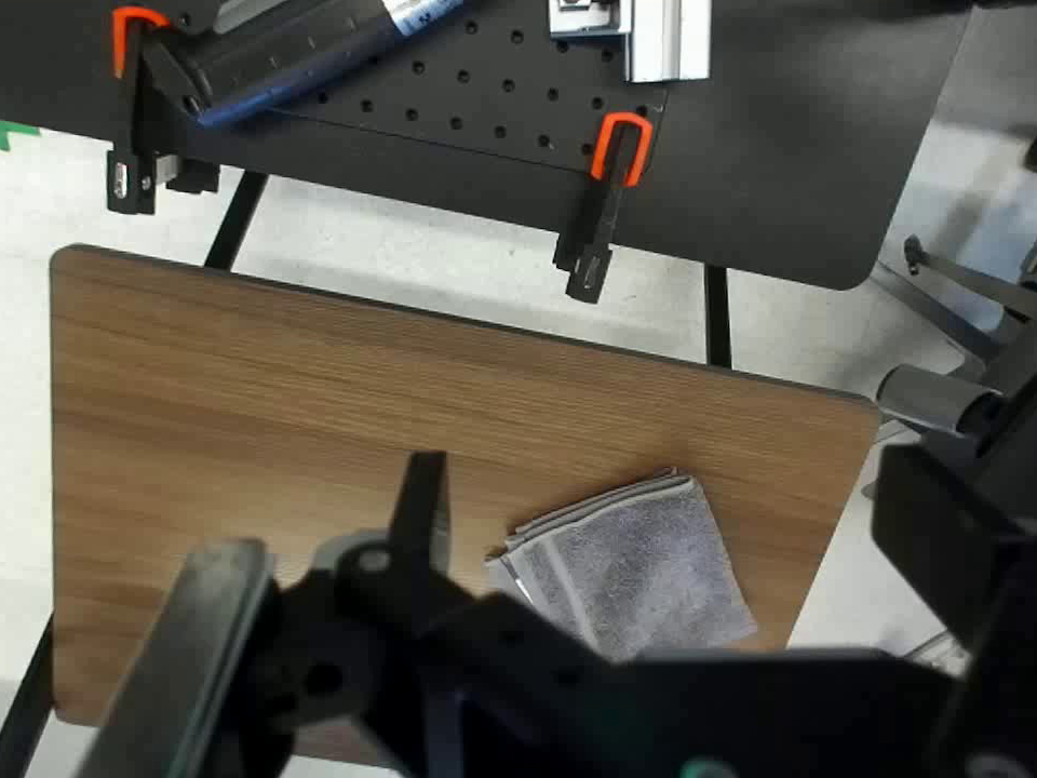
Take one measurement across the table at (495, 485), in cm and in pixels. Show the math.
Physical size ≈ 65.3 cm
Edge pixels: (52, 485), (853, 485)
Size in pixels = 853 − 52 = 801 px
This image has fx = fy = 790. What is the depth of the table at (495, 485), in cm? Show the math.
Distance from the camera = focal length × physical size ÷ size in pixels = 790 × 65.3 ÷ 801 = 64.4 cm
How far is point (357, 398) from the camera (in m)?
0.62
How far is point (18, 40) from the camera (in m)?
0.51
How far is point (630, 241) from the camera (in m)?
0.56
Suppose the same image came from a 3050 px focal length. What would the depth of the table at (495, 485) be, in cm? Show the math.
Distance from the camera = focal length × physical size ÷ size in pixels = 3050 × 65.3 ÷ 801 = 248.6 cm
